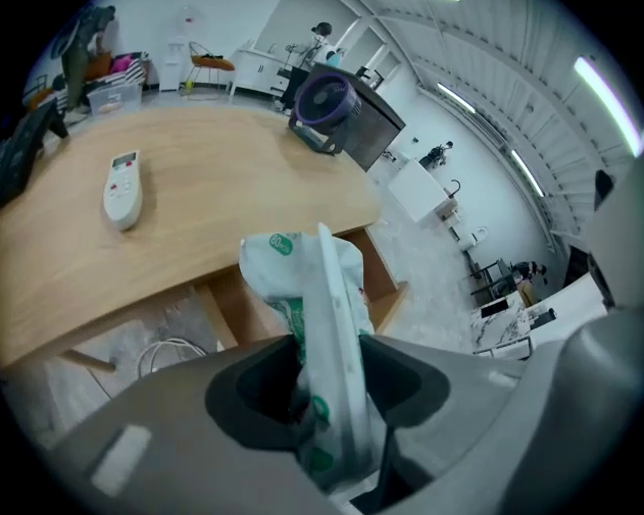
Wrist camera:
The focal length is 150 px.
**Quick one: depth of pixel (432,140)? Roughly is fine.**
330cm

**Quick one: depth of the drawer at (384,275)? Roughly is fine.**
34cm

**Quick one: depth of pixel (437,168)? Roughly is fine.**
348cm

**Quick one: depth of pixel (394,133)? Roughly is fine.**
104cm

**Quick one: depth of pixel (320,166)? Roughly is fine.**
31cm

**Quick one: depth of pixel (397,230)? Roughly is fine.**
144cm

